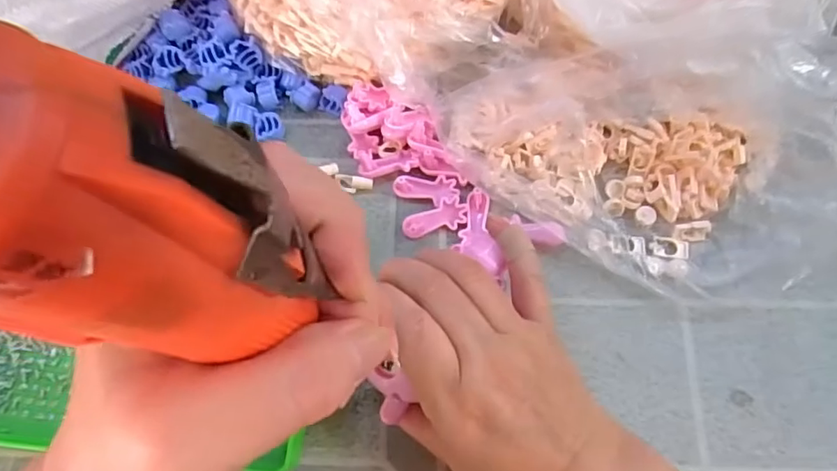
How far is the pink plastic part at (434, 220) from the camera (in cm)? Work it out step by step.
Opposite edges: (402, 224), (467, 210)
Actual size ≈ 4.0 cm
Size in pixels = √((467 − 402)² + (224 − 210)²) = 66 px
Focal length ≈ 550 px
Depth = focal length × actual size / size in pixels = 550 × 4.0 / 66 = 33.3 cm
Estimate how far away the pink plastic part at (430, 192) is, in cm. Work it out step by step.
Opposite edges: (393, 189), (460, 190)
Actual size ≈ 4.1 cm
Size in pixels = √((460 − 393)² + (190 − 189)²) = 67 px
Depth = focal length × actual size / size in pixels = 550 × 4.1 / 67 = 33.7 cm
